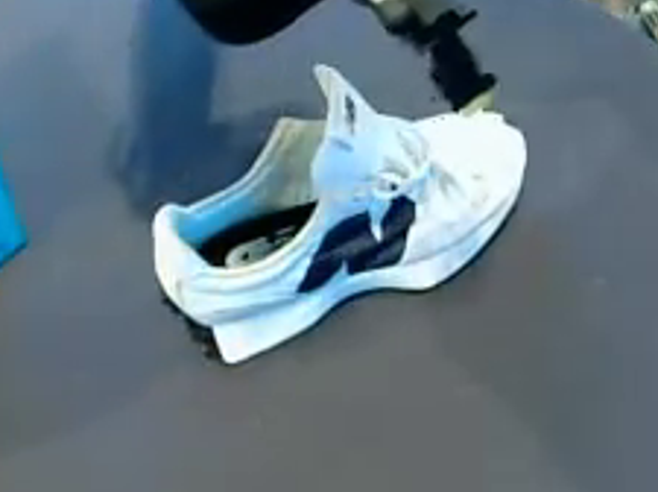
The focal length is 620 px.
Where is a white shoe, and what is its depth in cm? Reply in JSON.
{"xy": [355, 203], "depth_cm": 38.5}
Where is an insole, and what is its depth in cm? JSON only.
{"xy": [252, 235], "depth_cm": 44.9}
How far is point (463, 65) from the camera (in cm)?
28.0
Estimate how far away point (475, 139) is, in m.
0.413
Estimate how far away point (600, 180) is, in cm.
43.6
